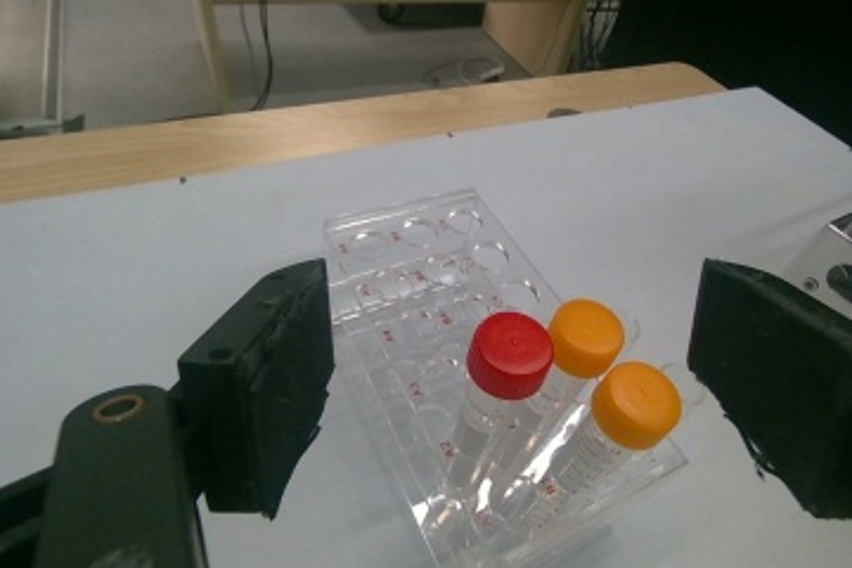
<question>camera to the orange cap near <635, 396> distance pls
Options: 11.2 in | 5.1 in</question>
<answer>5.1 in</answer>
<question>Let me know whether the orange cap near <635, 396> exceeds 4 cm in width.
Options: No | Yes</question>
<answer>No</answer>
